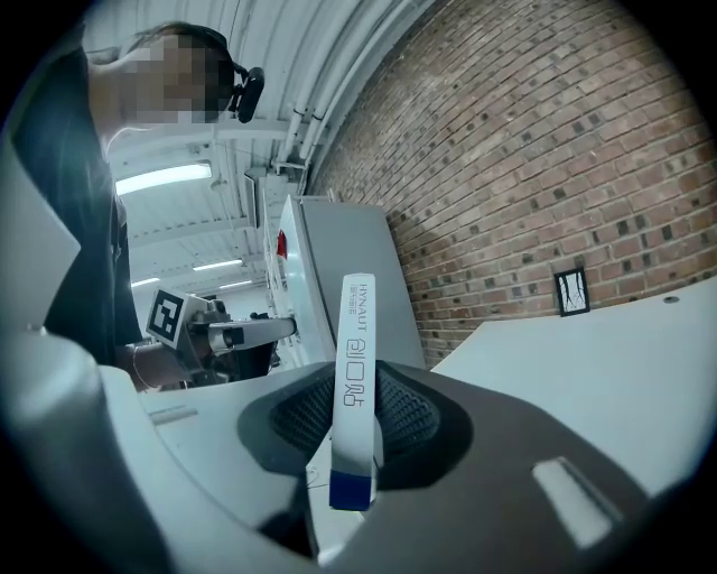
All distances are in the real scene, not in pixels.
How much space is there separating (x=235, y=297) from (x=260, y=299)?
2.328 ft

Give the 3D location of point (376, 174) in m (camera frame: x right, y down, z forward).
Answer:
(0.126, -0.723, 1.052)

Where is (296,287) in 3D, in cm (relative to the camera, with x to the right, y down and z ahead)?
(-31.3, 4.0, 82.3)

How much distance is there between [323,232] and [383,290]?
1.357ft

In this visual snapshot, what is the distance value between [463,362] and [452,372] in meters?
0.060

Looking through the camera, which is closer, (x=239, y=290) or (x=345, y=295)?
(x=345, y=295)

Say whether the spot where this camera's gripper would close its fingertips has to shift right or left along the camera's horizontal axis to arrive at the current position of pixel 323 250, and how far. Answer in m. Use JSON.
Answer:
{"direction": "left", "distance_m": 0.149}

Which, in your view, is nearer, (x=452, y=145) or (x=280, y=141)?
(x=452, y=145)

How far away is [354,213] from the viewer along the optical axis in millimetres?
868

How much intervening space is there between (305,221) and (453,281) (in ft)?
2.477

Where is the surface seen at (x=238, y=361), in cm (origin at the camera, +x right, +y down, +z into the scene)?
(-17.2, 11.7, 19.8)

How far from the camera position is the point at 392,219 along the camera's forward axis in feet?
3.373

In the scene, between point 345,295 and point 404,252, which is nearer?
point 345,295

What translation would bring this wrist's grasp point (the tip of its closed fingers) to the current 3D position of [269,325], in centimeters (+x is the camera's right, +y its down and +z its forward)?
(-10.2, 0.3, 8.3)

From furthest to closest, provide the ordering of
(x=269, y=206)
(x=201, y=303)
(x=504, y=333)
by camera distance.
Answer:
(x=269, y=206)
(x=504, y=333)
(x=201, y=303)

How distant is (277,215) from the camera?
130.4cm

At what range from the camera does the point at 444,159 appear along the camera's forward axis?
65.9 centimetres

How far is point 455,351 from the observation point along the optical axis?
510 mm

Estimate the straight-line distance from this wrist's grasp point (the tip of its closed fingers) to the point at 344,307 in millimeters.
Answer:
35

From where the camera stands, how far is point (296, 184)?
1952mm

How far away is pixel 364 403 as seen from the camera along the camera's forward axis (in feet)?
0.281

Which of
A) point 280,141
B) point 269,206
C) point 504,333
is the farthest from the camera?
point 280,141

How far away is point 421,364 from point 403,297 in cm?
42.0

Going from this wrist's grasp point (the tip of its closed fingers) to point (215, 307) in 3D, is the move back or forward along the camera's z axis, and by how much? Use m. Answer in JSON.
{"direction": "forward", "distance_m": 0.106}

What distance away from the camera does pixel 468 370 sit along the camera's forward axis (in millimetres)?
379

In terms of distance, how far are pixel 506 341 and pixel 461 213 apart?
0.554 metres

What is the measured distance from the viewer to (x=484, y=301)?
25.52 inches
